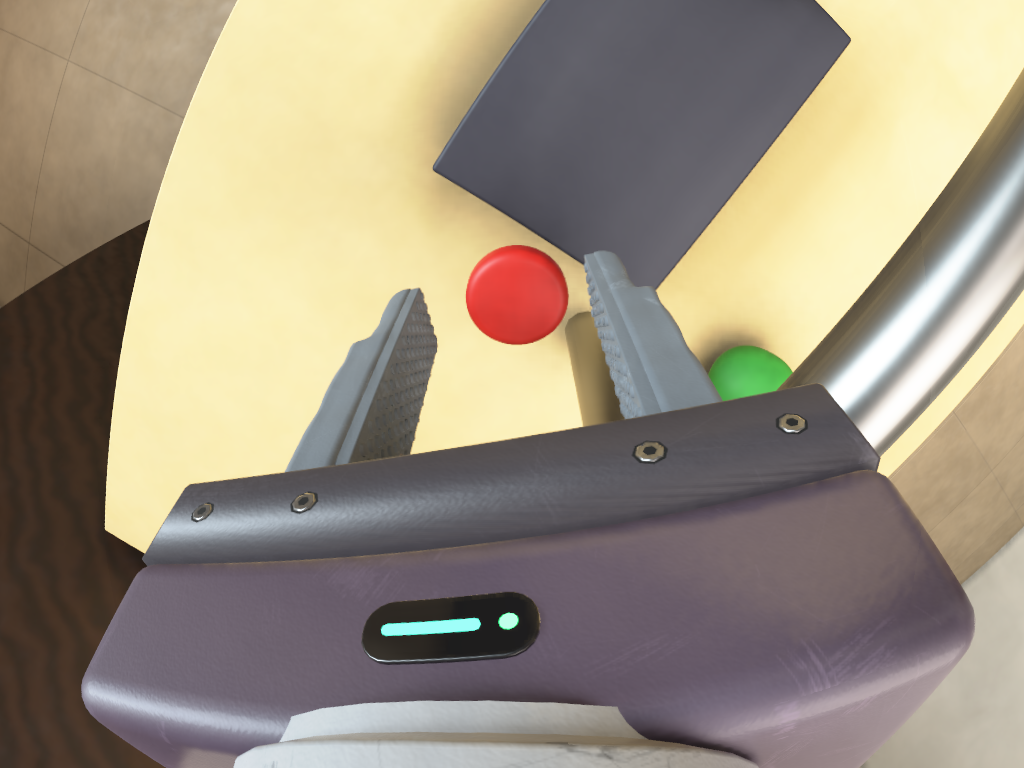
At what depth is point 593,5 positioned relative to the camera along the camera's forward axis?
165 millimetres

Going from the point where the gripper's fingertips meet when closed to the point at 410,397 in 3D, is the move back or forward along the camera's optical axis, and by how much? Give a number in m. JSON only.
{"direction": "back", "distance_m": 0.038}

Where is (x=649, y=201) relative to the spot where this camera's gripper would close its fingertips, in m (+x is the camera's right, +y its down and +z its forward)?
(0.058, -0.047, 0.023)

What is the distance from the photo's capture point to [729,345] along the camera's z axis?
298mm

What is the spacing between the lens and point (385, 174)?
0.247 metres

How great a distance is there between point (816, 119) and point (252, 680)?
0.312 metres

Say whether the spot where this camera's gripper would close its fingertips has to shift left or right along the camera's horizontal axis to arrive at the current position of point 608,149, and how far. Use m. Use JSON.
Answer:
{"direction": "right", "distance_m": 0.040}

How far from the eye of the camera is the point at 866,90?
214mm

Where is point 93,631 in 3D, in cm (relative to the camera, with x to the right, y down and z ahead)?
(-39.2, 23.2, 35.2)

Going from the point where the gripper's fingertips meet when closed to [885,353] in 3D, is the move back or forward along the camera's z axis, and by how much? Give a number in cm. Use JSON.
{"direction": "back", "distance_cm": 8.7}

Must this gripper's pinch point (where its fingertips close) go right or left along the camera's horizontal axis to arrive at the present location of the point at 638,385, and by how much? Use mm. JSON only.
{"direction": "right", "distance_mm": 26}

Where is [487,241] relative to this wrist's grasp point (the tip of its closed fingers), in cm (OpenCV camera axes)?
(-1.1, -4.4, 8.3)

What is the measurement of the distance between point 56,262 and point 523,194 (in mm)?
1598

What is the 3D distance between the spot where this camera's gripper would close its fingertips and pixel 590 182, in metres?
0.065

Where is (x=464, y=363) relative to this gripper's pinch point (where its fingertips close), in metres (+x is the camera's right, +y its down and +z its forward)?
(-0.026, 0.017, 0.121)

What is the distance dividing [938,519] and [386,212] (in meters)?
2.389

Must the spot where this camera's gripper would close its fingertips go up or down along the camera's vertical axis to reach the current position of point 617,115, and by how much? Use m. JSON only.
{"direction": "up", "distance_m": 0.077}

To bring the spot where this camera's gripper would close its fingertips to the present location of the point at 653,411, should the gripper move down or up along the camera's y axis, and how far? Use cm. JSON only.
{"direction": "down", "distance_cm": 3.4}

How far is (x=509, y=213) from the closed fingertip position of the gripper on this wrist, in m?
0.049

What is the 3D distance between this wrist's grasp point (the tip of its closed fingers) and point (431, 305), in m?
0.111
